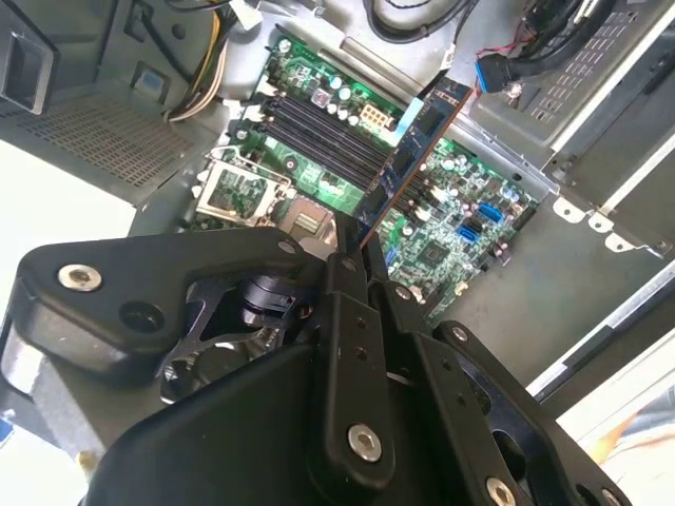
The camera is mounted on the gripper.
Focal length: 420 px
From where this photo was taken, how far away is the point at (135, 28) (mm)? About 298 mm.
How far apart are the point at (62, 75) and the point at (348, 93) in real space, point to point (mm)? Approximately 186 mm.
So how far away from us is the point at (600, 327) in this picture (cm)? 21.9 cm or so.
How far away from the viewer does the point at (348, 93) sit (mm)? 300 mm from the camera.
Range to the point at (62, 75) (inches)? Somewhere near 10.3 in.
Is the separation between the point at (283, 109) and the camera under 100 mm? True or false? False
